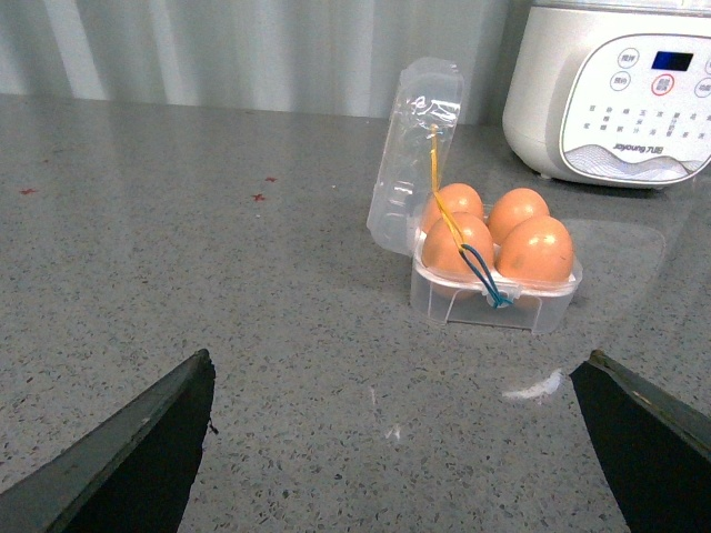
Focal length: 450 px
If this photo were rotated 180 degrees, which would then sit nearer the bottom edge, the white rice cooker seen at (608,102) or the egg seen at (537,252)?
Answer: The white rice cooker.
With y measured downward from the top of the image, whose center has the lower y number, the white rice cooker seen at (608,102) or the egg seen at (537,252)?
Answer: The white rice cooker.
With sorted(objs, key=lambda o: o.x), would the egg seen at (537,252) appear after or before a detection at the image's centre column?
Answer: After.
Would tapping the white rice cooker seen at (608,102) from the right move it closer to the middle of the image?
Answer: Yes.
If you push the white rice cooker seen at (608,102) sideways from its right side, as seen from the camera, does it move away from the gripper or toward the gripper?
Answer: Toward the gripper.
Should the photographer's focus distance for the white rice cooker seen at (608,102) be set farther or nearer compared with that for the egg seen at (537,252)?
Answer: Farther.
